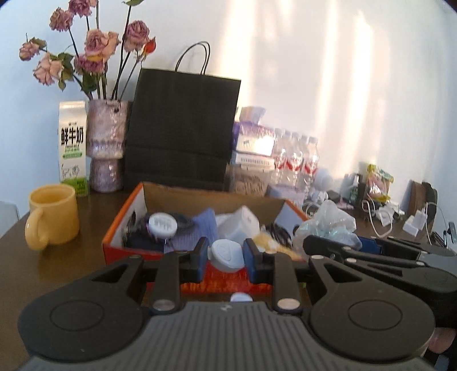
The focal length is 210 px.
Query: how wide the small white rounded plastic lid near (162, 224) is? I need it in mm. Return JSON.
Result: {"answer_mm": 41}
Query: Which object, the small white rounded plastic lid near (162, 224) or the cardboard box near (150, 197), has more distance to the camera? Return JSON.
Result: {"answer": "cardboard box"}
